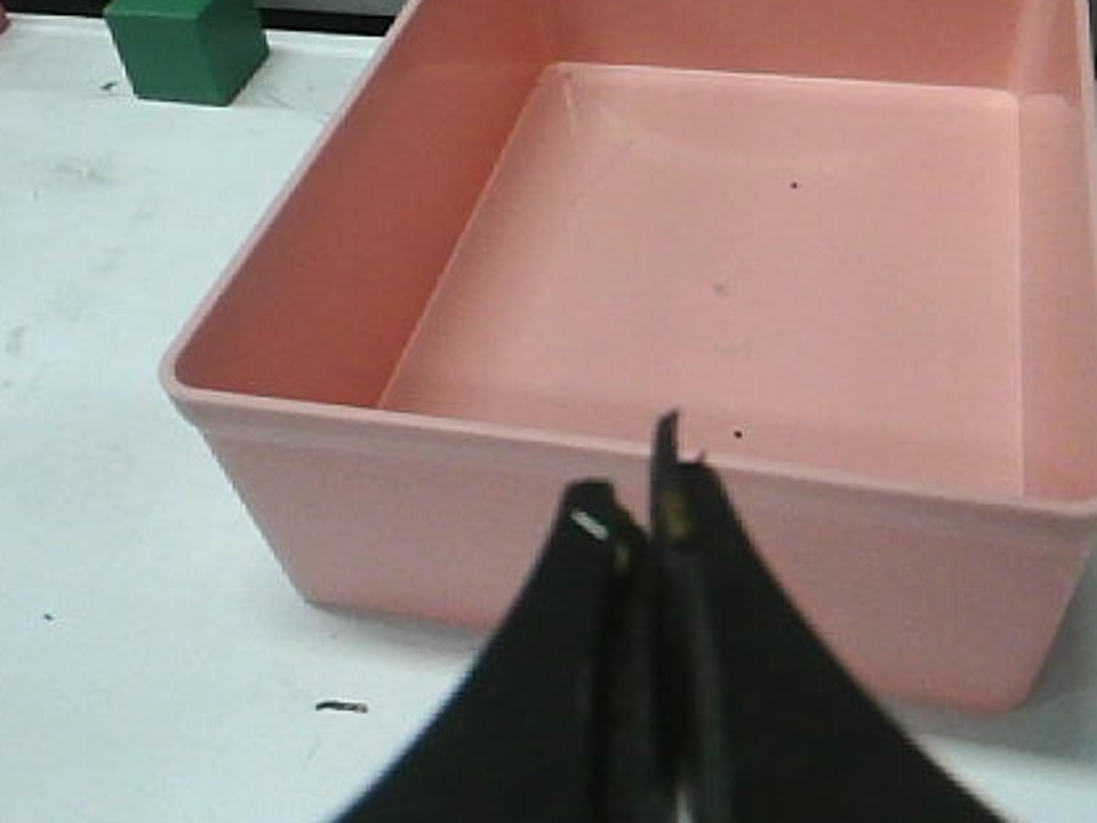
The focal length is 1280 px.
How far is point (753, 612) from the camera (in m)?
0.088
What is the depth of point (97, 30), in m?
0.677
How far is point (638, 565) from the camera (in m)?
0.096
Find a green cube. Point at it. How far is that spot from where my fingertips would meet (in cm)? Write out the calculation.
Where the fingertips would meet: pixel (654, 576), depth ≈ 11.7 cm
Green cube: pixel (186, 24), depth ≈ 58.5 cm
Ahead = object depth - fingertip depth = 58.5 - 11.7 = 46.8 cm
Right of the fingertips ≈ -20.0 cm
Down from the fingertips ≈ -12.2 cm
Total distance = √(ahead² + right² + down²) = √(46.8² + (-20.0)² + (-12.2)²) = 52.3 cm
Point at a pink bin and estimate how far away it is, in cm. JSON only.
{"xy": [719, 142], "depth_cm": 56.0}
